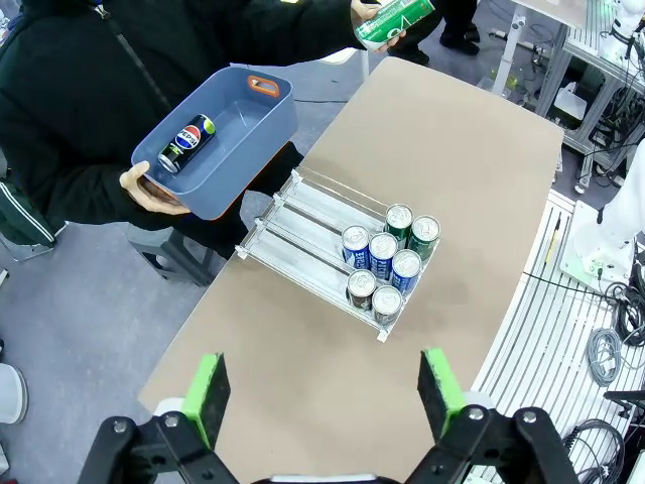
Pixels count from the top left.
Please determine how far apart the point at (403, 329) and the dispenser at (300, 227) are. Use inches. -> 12.6 inches
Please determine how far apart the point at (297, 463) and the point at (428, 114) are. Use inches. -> 35.5 inches
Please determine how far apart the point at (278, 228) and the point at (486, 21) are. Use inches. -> 111.5 inches
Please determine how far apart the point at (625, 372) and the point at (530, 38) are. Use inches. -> 107.2 inches
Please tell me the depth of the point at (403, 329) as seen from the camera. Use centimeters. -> 71.2 centimeters
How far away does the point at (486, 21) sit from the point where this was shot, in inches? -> 95.1 inches
